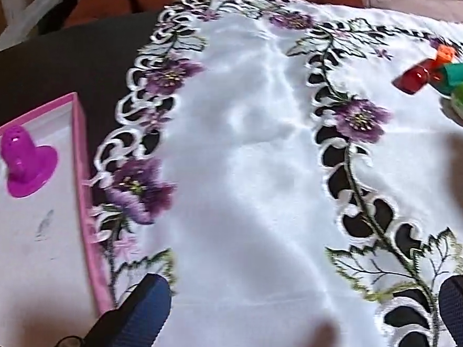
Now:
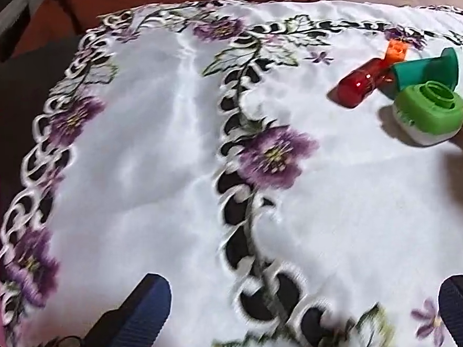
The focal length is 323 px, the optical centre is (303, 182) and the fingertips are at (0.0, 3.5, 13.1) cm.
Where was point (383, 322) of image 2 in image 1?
[453, 240]
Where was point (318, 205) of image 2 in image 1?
[399, 157]
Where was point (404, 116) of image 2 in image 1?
[459, 102]
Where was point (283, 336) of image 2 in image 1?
[381, 246]
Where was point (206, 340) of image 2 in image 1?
[320, 247]
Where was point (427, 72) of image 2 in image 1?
out of view
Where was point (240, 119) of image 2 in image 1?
[329, 90]
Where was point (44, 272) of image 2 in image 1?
[154, 194]
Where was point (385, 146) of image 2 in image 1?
[445, 123]
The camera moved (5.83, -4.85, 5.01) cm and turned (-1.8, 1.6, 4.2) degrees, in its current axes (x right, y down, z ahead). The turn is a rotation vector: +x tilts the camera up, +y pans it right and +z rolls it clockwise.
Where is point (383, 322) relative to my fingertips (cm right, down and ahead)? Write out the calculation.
In image 1: (453, 240)
Lens distortion: large, but it mostly cancels out here
With the camera's turn undone = (453, 240) rotated by (1.8, -1.6, -4.2) degrees = (445, 218)
Parallax in y = 218 - 322 = -104 px
Pixels from centre = 218 - 182 = 36 px
Depth = (focal length · move down - pixels from centre · move ahead) / parallax = (323 · (-4.85) - 36 · 5.01) / (-104) = (-1566.55 - 180.36) / (-104) = -1746.91 / (-104) = 16.8 cm
Right of the camera ≈ 4.5 cm
Down from the camera ≈ 8.0 cm
Offset = (right, down, depth) - fingertips = (4.5, 8.0, 16.8) - (0.0, 3.5, 13.1) = (4.5, 4.5, 3.7) cm
Between the fingers? no
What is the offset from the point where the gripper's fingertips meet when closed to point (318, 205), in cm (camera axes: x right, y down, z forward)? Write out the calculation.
In image 1: (399, 157)
Lens distortion: small
With the camera's turn undone = (399, 157) rotated by (1.8, -1.6, -4.2) degrees = (387, 140)
Parallax in x = 387 - 318 = 69 px
Pixels from centre = 387 - 303 = 84 px
Depth = (focal length · move right - pixels from centre · move ahead) / parallax = (323 · 5.83 - 84 · 5.01) / 69 = (1883.09 - 420.84) / 69 = 1462.25 / 69 = 21.2 cm
Right of the camera = (x - centre x) · depth / focal length = (318 - 303) · 21.2 / 323 = 1.0 cm
Down from the camera = (y - centre y) · depth / focal length = (205 - 182) · 21.2 / 323 = 1.5 cm
Offset = (right, down, depth) - fingertips = (1.0, 1.5, 21.2) - (0.0, 3.5, 13.1) = (1.0, -2.0, 8.1) cm
Between the fingers? no
